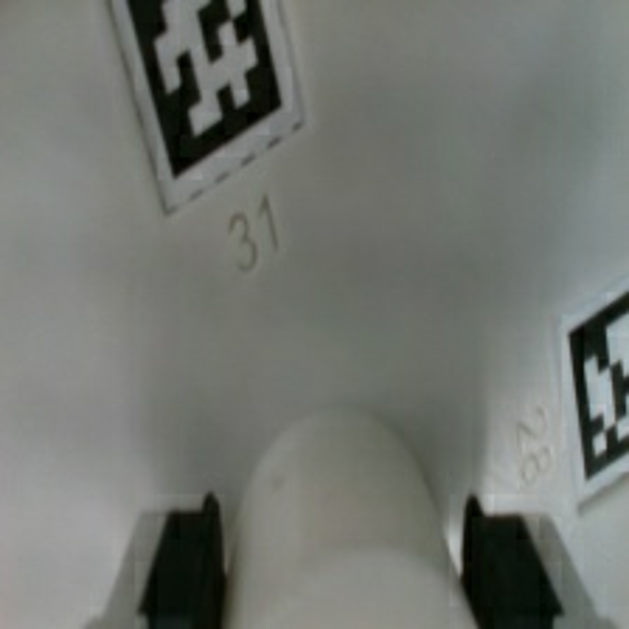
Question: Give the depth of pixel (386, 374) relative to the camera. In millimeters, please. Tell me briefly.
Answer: Around 99 millimetres.

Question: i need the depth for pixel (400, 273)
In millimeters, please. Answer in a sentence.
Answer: Its depth is about 101 millimetres.

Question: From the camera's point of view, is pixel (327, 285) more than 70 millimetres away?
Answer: yep

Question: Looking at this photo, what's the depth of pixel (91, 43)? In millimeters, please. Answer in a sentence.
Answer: I'd say 91 millimetres.

